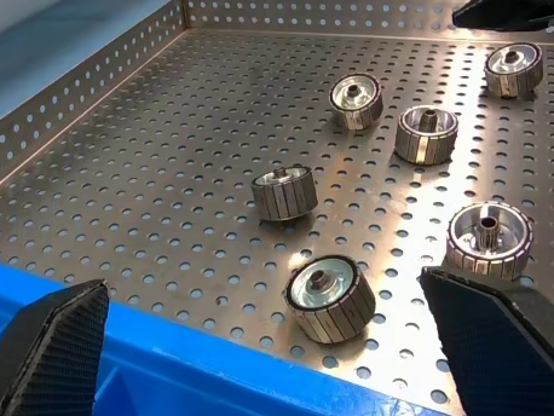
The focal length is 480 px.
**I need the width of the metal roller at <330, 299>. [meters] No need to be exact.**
Around 0.03 m, I'd say.

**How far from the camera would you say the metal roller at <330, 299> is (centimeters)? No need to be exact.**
I'd estimate 21 cm.

